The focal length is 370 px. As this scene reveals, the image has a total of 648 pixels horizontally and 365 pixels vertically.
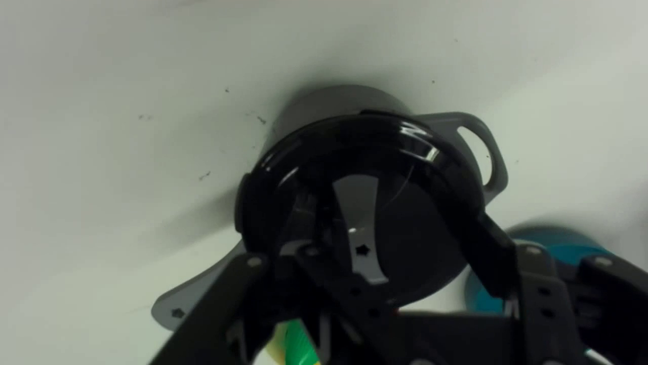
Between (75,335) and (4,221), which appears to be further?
(75,335)

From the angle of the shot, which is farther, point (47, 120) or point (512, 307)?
point (47, 120)

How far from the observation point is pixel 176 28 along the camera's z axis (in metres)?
0.22

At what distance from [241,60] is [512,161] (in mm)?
189

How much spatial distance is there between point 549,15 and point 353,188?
165mm

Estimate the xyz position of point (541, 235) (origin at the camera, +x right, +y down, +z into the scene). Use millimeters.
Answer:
(152, 37, 263)

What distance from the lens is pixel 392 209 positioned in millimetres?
164

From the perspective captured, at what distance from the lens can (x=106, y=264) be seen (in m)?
0.28

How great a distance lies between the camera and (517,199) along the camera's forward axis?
10.34 inches

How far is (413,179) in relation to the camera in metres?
0.16

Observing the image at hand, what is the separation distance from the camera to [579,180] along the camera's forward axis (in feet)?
0.84

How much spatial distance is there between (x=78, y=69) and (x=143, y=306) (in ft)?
0.60

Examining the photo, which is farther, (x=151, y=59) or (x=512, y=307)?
(x=151, y=59)

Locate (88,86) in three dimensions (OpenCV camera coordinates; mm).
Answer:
(-147, -60, 230)

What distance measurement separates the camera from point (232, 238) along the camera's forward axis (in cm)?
27.3

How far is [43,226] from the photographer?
0.27 m

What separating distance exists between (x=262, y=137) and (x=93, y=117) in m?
0.11

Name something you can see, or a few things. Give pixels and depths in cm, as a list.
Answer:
- shallow round teal pan [562, 238]: 25.8 cm
- glossy dark round lid [415, 227]: 16.8 cm
